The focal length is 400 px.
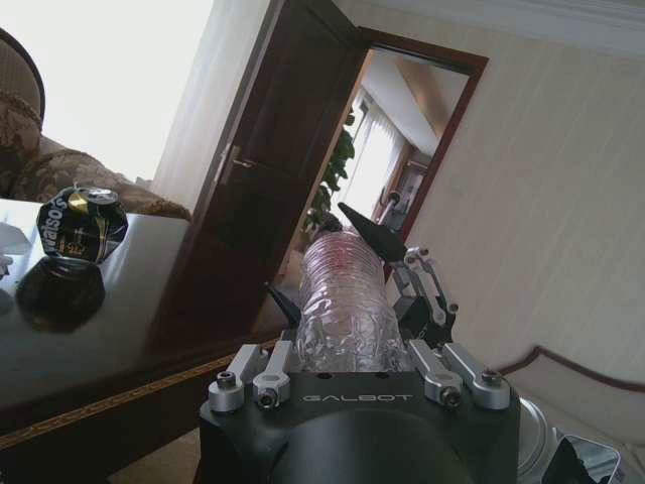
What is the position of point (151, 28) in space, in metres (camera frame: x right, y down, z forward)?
(-1.110, -1.415, 2.557)

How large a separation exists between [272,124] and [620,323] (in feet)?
7.271

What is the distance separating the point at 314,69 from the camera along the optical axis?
2432mm

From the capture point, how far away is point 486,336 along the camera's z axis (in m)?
2.365

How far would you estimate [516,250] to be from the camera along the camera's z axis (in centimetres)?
229.3

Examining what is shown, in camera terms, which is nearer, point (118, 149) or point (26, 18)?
point (26, 18)

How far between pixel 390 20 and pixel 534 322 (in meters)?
2.101

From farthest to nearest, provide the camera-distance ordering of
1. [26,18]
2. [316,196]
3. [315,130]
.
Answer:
[316,196], [315,130], [26,18]

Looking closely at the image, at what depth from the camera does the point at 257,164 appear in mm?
2406

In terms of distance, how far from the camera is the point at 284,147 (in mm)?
2523

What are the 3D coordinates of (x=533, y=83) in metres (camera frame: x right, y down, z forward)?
(1.210, -0.938, 2.255)

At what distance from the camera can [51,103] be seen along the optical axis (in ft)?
7.394

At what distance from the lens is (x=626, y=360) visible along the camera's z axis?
206.7 centimetres

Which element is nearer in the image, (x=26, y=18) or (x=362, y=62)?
(x=26, y=18)

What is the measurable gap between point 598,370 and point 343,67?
235.3 cm

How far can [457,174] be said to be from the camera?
2433mm

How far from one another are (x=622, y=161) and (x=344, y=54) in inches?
67.93
